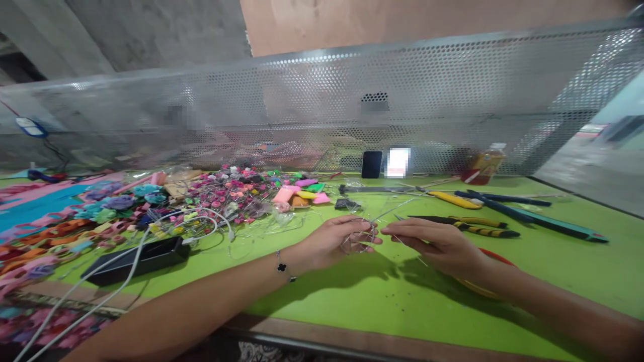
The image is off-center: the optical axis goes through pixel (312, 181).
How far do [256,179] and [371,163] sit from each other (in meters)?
0.442

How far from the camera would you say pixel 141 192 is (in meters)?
0.516

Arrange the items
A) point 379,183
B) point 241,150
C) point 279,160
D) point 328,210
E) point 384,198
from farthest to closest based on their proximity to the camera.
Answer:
point 241,150, point 279,160, point 379,183, point 384,198, point 328,210

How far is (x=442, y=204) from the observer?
18.26 inches

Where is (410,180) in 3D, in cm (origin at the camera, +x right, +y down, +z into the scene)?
(39.1, -0.6, 63.6)

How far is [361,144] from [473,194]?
0.624 meters

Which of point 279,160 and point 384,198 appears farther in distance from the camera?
point 279,160

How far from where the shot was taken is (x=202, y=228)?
1.354 feet

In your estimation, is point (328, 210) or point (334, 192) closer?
point (328, 210)

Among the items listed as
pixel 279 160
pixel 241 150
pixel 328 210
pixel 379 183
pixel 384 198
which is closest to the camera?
pixel 328 210

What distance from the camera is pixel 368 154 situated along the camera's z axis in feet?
2.038

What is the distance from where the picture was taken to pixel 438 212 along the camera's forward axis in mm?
429

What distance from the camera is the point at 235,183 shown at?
1.596 feet

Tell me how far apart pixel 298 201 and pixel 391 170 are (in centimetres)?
40.9

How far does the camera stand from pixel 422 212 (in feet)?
1.413

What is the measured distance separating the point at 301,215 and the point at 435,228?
31.0 cm

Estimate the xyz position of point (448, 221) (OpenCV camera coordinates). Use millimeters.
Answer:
(323, 127, 379)

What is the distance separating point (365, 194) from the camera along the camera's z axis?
543mm

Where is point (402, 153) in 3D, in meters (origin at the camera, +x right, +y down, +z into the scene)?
(0.329, -0.137, 0.584)

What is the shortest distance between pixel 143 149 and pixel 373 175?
1.718m

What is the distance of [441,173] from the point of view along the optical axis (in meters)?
0.668

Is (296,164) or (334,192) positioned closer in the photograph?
(334,192)

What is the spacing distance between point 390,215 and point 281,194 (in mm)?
326
